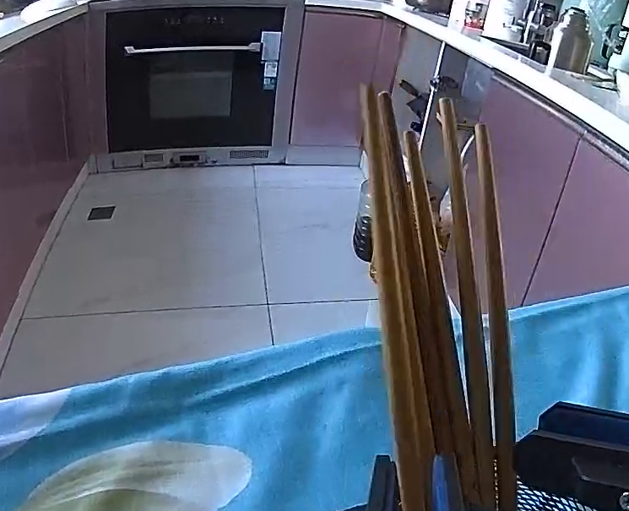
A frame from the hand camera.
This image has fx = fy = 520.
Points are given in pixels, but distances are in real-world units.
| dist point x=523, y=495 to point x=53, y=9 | 2.1 m |
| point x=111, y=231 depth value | 1.9 m |
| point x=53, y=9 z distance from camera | 1.6 m |
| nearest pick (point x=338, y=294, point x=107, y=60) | Point x=338, y=294 |
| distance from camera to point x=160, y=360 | 1.3 m |
